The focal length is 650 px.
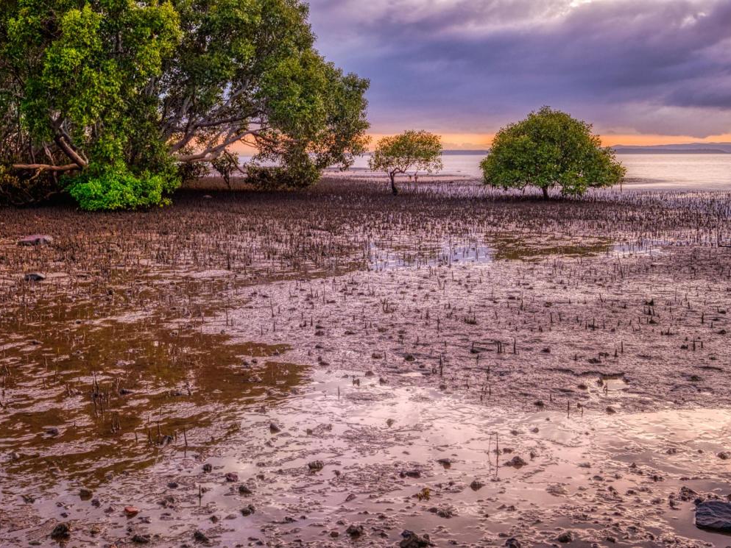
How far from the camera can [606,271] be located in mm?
16496

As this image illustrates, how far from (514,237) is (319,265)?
9.17 meters

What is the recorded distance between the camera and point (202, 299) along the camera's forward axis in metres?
13.3

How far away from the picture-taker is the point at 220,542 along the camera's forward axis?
16.4 feet

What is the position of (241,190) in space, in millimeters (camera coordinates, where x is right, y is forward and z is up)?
(-8516, 45070, 5711)

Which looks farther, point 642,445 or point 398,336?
point 398,336

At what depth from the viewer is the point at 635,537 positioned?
497cm

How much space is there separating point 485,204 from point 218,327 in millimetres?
28960

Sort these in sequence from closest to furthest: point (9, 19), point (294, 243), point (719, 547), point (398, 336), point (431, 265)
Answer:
1. point (719, 547)
2. point (398, 336)
3. point (431, 265)
4. point (294, 243)
5. point (9, 19)

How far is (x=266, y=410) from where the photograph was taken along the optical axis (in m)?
7.54

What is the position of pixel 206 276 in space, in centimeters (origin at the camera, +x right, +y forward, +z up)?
(-377, 1564, -7)

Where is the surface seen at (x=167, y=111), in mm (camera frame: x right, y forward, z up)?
(-10236, 34162, 8428)

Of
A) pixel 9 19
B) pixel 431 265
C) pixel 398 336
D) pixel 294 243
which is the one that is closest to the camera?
pixel 398 336

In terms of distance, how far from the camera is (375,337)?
1063 centimetres

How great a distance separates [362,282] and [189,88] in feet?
67.2

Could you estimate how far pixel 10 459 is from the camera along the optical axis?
6309mm

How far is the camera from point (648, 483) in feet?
19.0

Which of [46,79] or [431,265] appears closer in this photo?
[431,265]

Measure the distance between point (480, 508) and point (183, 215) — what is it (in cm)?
2514

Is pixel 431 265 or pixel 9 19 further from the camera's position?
pixel 9 19

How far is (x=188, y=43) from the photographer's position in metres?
32.8

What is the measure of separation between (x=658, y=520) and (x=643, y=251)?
16.3m

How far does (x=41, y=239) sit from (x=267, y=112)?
1679 centimetres
